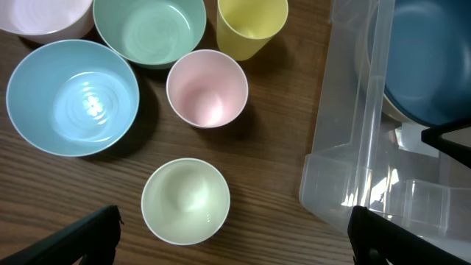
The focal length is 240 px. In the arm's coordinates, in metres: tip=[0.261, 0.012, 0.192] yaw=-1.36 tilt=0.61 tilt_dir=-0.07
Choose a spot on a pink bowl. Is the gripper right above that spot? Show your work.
Pink bowl: at (207, 81)
Where the gripper would land: (204, 182)
Gap right in the picture ≈ -0.001 m
Gap up in the picture ≈ 0.120 m
Picture right, in the arm's axes = (cos(yaw), sin(yaw)) = (cos(-1.36), sin(-1.36)) = (0.209, -0.978)
Picture up, in the arm's axes = (-sin(yaw), cos(yaw)) = (0.978, 0.209)
Move = gap right * picture right + gap up * picture up = -0.001 * (0.209, -0.978) + 0.120 * (0.978, 0.209) = (0.117, 0.026) m
Target = tip + move = (0.261, 0.012) + (0.117, 0.026) = (0.378, 0.038) m
Distance to move = sqrt(0.117^2 + 0.026^2) = 0.120 m
Lined up (within 0.02 m)? 0.120 >= 0.02, so no
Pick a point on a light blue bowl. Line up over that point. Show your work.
Light blue bowl: at (72, 90)
Where the gripper would land: (204, 182)
Gap right in the picture ≈ -0.154 m
Gap up in the picture ≈ 0.103 m
Picture right, in the arm's axes = (cos(yaw), sin(yaw)) = (cos(-1.36), sin(-1.36)) = (0.209, -0.978)
Picture up, in the arm's axes = (-sin(yaw), cos(yaw)) = (0.978, 0.209)
Move = gap right * picture right + gap up * picture up = -0.154 * (0.209, -0.978) + 0.103 * (0.978, 0.209) = (0.069, 0.172) m
Target = tip + move = (0.261, 0.012) + (0.069, 0.172) = (0.330, 0.184) m
Distance to move = sqrt(0.069^2 + 0.172^2) = 0.185 m
Lined up before the move (within 0.02 m)? 0.185 >= 0.02, so no
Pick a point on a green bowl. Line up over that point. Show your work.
Green bowl: at (151, 29)
Where the gripper would land: (204, 182)
Gap right in the picture ≈ -0.072 m
Gap up in the picture ≈ 0.190 m
Picture right, in the arm's axes = (cos(yaw), sin(yaw)) = (cos(-1.36), sin(-1.36)) = (0.209, -0.978)
Picture up, in the arm's axes = (-sin(yaw), cos(yaw)) = (0.978, 0.209)
Move = gap right * picture right + gap up * picture up = -0.072 * (0.209, -0.978) + 0.190 * (0.978, 0.209) = (0.171, 0.110) m
Target = tip + move = (0.261, 0.012) + (0.171, 0.110) = (0.432, 0.122) m
Distance to move = sqrt(0.171^2 + 0.110^2) = 0.203 m
Lined up before the move (within 0.02 m)? 0.203 >= 0.02, so no
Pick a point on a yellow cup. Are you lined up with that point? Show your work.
Yellow cup: at (251, 18)
Where the gripper would land: (204, 182)
Gap right in the picture ≈ 0.056 m
Gap up in the picture ≈ 0.212 m
Picture right, in the arm's axes = (cos(yaw), sin(yaw)) = (cos(-1.36), sin(-1.36)) = (0.209, -0.978)
Picture up, in the arm's axes = (-sin(yaw), cos(yaw)) = (0.978, 0.209)
Move = gap right * picture right + gap up * picture up = 0.056 * (0.209, -0.978) + 0.212 * (0.978, 0.209) = (0.219, -0.010) m
Target = tip + move = (0.261, 0.012) + (0.219, -0.010) = (0.480, 0.002) m
Distance to move = sqrt(0.219^2 + (-0.010)^2) = 0.219 m
Lined up (within 0.02 m)? 0.219 >= 0.02, so no
